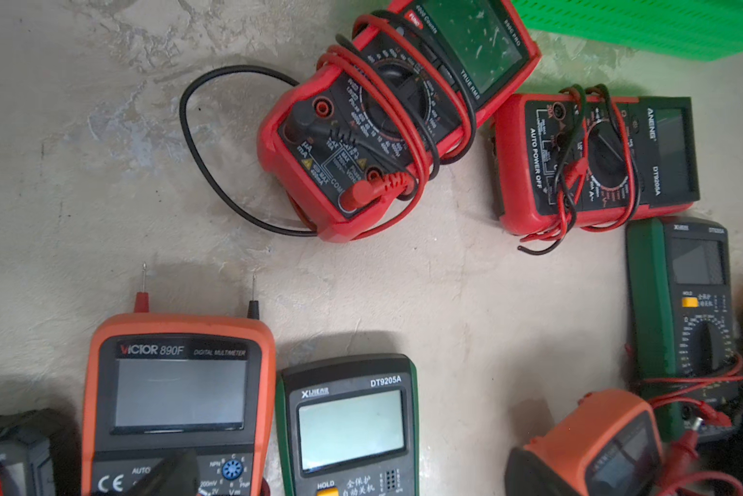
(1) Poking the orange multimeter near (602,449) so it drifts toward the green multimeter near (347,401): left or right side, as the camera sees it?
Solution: right
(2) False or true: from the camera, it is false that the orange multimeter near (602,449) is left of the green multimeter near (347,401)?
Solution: true
